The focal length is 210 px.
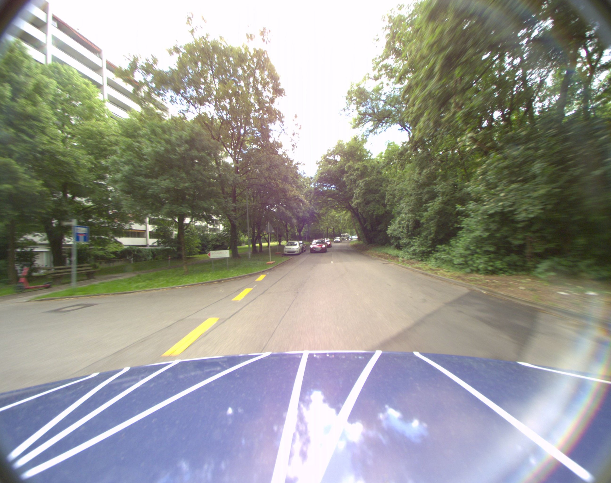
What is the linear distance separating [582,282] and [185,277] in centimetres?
1531

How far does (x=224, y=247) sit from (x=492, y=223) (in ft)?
138

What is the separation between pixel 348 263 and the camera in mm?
15735

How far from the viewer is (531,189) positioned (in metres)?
5.91

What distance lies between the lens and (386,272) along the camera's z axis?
10900mm

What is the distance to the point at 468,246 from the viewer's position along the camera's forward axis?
904 cm

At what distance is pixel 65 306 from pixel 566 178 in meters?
15.4

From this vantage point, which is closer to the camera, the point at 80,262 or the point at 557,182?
the point at 557,182

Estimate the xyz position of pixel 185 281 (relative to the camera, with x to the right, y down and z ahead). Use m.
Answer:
(-5.76, 1.75, 10.16)

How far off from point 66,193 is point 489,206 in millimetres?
27783

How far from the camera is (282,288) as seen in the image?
7.96 m

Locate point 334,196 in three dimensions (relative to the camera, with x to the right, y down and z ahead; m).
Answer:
(3.93, -6.77, 30.47)

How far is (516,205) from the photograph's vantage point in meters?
6.79

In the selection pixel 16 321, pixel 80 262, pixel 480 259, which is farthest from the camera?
pixel 80 262

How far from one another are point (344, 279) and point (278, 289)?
3.13m

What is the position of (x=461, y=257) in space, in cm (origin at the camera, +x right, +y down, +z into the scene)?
(615, 53, 851)

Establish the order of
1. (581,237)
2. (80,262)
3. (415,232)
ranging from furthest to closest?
(80,262) > (415,232) > (581,237)

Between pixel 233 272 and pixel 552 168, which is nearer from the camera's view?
pixel 552 168

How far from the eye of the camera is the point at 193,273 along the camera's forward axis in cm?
1303

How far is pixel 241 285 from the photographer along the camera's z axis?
29.2ft

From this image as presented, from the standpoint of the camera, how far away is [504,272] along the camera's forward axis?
7.34m

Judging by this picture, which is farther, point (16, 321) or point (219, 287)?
point (219, 287)

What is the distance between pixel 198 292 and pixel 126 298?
2.39m
